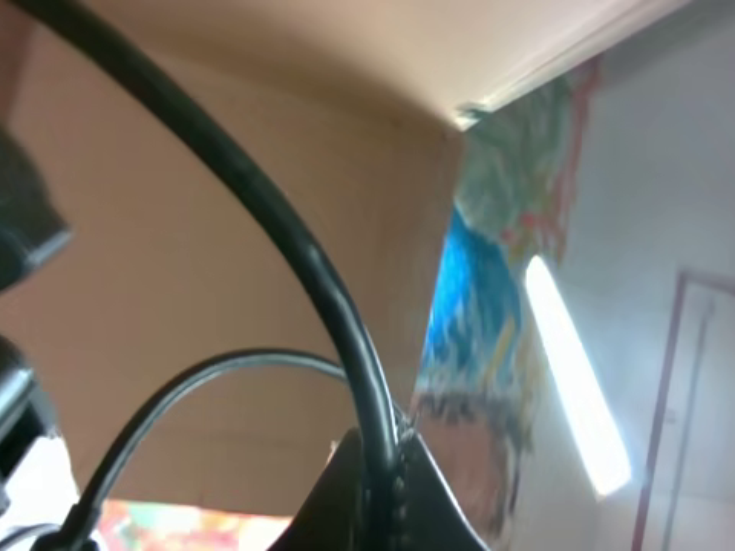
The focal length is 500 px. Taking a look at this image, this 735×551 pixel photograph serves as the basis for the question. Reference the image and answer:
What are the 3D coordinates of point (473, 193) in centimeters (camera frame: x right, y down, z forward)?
(51.8, -39.8, 239.3)

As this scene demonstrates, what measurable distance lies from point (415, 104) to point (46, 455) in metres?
0.744

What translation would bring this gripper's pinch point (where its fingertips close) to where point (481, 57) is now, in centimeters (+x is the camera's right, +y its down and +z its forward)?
(15.1, -32.8, 56.7)

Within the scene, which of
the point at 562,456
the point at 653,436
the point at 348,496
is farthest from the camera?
the point at 562,456

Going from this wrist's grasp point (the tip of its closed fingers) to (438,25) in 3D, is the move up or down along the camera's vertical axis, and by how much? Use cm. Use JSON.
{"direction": "up", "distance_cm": 34.2}

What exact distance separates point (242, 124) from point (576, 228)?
78.20 inches

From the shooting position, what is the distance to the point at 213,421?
34.49 inches

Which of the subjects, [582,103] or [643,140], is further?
[582,103]

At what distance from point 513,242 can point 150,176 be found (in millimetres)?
1910

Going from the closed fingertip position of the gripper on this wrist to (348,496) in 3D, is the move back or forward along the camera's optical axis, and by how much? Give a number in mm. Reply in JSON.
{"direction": "back", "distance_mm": 29}

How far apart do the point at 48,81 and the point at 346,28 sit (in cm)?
52.0

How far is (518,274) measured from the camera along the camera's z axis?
2.424 meters

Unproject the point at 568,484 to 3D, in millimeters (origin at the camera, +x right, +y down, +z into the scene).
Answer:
(1011, 1048, 2434)

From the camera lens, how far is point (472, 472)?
2385 mm

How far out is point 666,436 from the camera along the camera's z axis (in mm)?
2029

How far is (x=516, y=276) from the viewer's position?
2424mm

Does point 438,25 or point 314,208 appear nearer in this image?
point 438,25

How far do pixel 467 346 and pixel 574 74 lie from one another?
1.483 meters

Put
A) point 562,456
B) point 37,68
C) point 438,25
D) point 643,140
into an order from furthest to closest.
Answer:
point 562,456
point 643,140
point 37,68
point 438,25

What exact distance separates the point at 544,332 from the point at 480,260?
0.478 m

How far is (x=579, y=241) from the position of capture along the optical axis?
240.5cm

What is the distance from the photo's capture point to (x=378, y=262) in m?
0.932

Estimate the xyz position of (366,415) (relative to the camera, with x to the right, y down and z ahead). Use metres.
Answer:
(0.000, 0.023, 0.082)

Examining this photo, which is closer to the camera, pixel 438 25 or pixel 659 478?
pixel 438 25

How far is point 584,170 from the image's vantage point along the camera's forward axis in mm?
2456

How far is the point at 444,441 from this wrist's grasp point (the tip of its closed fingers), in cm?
242.0

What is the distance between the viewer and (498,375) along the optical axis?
2.411 meters
